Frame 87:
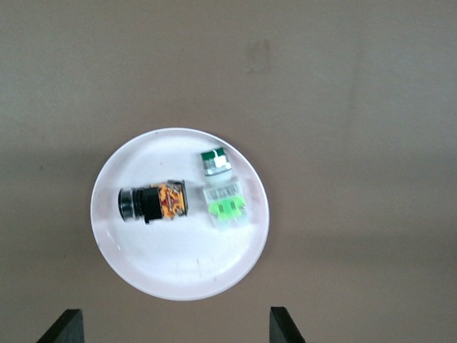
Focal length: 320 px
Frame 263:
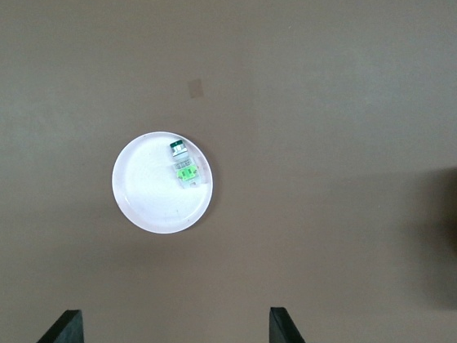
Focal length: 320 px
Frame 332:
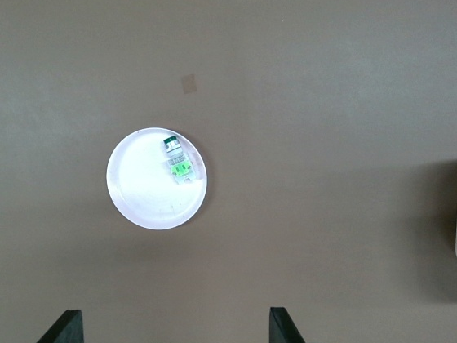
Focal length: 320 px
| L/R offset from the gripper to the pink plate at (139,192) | 3.9 inches left |
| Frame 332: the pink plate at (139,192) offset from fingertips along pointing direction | 17.0 inches |
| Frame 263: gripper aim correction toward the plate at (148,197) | 3.3 inches left / 0.8 inches up |
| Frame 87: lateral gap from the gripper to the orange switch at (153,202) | 1.4 inches left |
